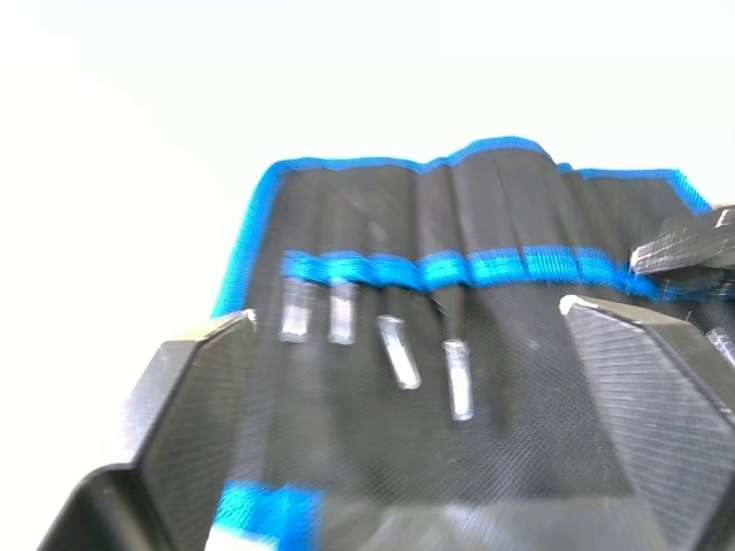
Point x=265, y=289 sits 167 mm from the camera.
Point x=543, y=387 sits 143 mm from the camera.
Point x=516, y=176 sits 208 mm from the camera.
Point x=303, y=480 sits 122 mm from the camera.
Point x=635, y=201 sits 215 mm from the camera.
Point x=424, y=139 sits 249 mm from the camera.
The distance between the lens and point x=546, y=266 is 174 mm.
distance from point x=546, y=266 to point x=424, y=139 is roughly 111 mm
